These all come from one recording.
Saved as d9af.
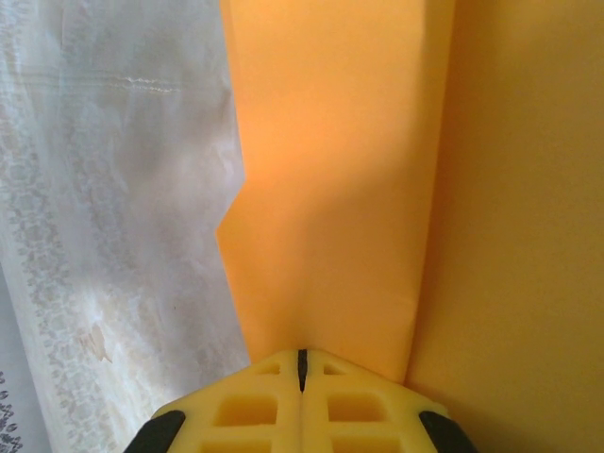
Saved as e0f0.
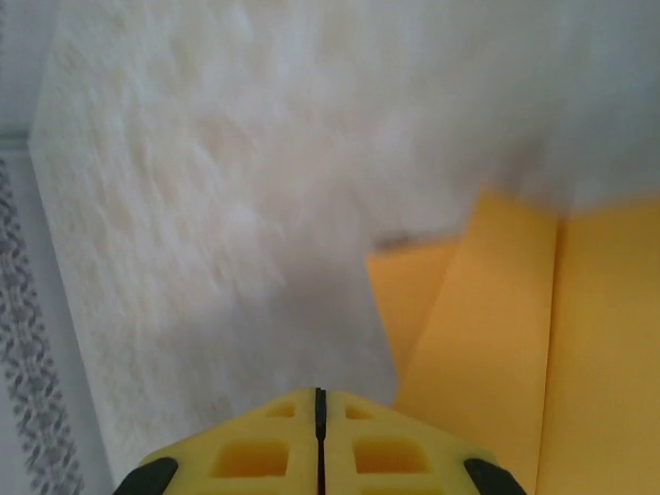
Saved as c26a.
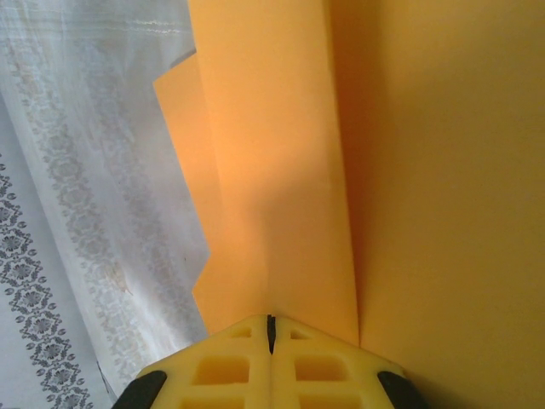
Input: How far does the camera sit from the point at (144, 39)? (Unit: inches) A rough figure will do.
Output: About 4 inches
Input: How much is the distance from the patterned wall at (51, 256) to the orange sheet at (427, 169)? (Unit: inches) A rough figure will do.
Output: About 32 inches
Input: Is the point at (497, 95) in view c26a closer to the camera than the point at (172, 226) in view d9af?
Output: Yes
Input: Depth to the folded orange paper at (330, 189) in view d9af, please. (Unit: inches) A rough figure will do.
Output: About 3 inches
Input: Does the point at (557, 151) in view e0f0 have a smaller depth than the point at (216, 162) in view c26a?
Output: No
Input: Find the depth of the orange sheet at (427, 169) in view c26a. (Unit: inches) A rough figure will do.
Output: About 2 inches
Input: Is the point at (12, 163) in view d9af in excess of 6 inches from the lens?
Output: Yes
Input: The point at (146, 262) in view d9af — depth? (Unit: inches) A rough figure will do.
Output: About 6 inches
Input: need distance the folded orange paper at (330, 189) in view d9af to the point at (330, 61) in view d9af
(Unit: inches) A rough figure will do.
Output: About 1 inch
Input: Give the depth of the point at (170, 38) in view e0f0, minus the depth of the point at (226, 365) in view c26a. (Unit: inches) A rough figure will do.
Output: 8 inches
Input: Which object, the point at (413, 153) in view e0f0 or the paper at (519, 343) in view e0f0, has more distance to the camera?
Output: The point at (413, 153) in view e0f0
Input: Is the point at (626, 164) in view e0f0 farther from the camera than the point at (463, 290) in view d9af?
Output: Yes
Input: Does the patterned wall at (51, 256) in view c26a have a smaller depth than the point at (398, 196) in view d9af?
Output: No
